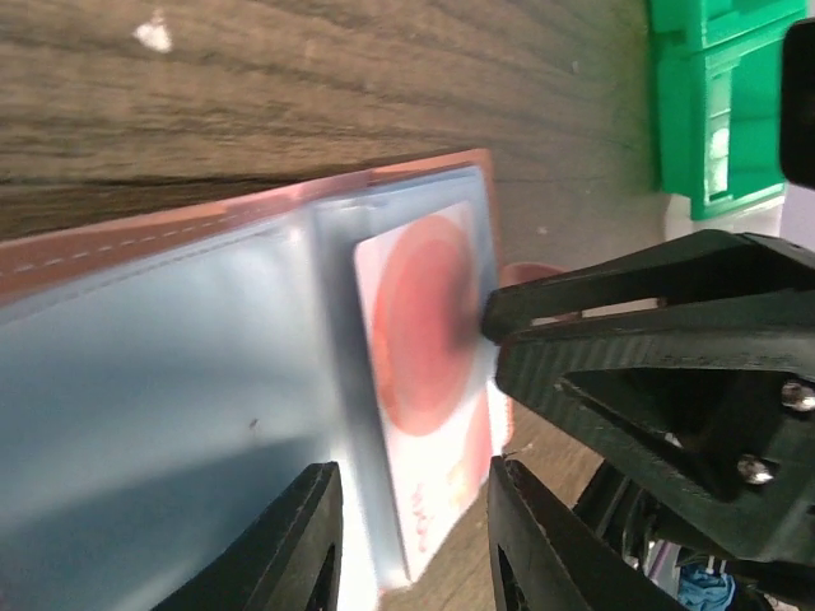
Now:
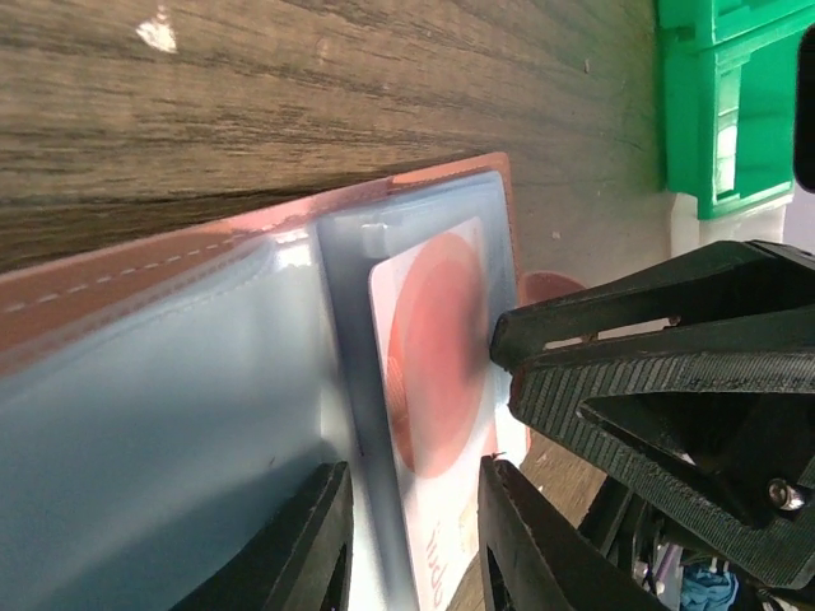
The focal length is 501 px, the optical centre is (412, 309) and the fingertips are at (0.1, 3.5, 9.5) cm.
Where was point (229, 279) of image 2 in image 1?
[220, 254]
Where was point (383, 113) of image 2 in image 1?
[367, 110]
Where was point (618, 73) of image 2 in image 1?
[608, 75]
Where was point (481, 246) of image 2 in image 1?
[470, 228]
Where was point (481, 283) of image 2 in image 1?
[469, 262]
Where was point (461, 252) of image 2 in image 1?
[448, 233]
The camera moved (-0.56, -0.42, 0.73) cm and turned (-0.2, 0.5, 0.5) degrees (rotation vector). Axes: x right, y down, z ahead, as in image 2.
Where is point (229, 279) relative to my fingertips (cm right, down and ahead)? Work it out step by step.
Same point in image 1: (220, 254)
Lens distortion: small
With the camera's turn undone = (220, 254) rotated by (0.2, -0.5, -0.5) degrees = (214, 254)
Parallax in y = 254 - 279 = -25 px
Pixels from centre = 254 - 309 = -55 px
Depth = (focal length · move down - pixels from centre · move ahead) / parallax = (501 · (-0.42) - (-55) · 0.73) / (-25) = (-210.42 - (-40.15)) / (-25) = -170.27 / (-25) = 6.8 cm
Right of the camera = (x - centre x) · depth / focal length = (229 - 412) · 6.8 / 501 = -2.5 cm
Down from the camera = (y - centre y) · depth / focal length = (279 - 309) · 6.8 / 501 = -0.4 cm
Offset = (right, down, depth) - fingertips = (-2.5, -0.4, 6.8) - (0.1, 3.5, 9.5) = (-2.6, -3.9, -2.7) cm
Between the fingers? no
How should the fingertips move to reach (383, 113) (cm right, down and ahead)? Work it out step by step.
Same point in image 1: (367, 110)
Lens distortion: small
With the camera's turn undone = (367, 110) rotated by (0.2, -0.5, -0.5) degrees = (361, 108)
Parallax in x = 361 - 383 = -22 px
Pixels from centre = 361 - 412 = -51 px
Depth = (focal length · move right - pixels from centre · move ahead) / parallax = (501 · (-0.56) - (-51) · 0.73) / (-22) = (-280.56 - (-37.23)) / (-22) = -243.33 / (-22) = 11.1 cm
Right of the camera = (x - centre x) · depth / focal length = (383 - 412) · 11.1 / 501 = -0.6 cm
Down from the camera = (y - centre y) · depth / focal length = (113 - 309) · 11.1 / 501 = -4.3 cm
Offset = (right, down, depth) - fingertips = (-0.6, -4.3, 11.1) - (0.1, 3.5, 9.5) = (-0.7, -7.8, 1.6) cm
Between the fingers? no
